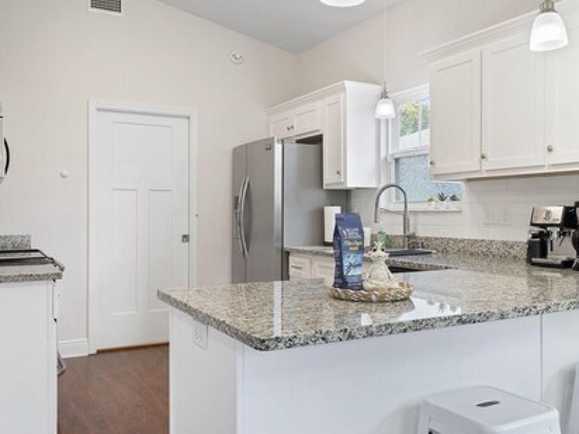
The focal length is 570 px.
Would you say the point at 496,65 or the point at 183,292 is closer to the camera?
the point at 183,292

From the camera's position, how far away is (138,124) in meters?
4.89

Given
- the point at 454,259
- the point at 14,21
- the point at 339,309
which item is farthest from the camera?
the point at 14,21

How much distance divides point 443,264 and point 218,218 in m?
2.63

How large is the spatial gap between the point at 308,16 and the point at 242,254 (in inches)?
81.4

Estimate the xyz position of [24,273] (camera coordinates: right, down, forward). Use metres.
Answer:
(-1.19, 0.25, 2.64)

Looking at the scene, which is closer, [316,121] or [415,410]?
[415,410]

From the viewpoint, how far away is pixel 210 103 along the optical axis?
5.12 meters

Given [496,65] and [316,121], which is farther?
[316,121]

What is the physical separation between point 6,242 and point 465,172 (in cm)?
336

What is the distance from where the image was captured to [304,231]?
4580mm

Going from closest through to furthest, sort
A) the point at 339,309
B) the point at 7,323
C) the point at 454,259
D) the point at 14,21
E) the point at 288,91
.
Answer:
the point at 339,309, the point at 7,323, the point at 454,259, the point at 14,21, the point at 288,91

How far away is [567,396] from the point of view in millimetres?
1970

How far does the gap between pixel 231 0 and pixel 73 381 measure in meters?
3.10

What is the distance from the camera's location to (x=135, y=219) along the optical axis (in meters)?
4.88

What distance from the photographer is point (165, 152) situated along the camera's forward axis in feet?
16.4

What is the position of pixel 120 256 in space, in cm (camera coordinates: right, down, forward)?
(-140, 33, 482)

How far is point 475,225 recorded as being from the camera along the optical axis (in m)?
3.50

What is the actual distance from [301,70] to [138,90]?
154 centimetres

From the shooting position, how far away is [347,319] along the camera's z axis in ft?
4.66

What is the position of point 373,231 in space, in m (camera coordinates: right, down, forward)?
(0.65, 0.11, 4.36)

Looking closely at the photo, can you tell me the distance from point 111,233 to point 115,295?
0.52 meters

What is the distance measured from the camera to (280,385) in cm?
146
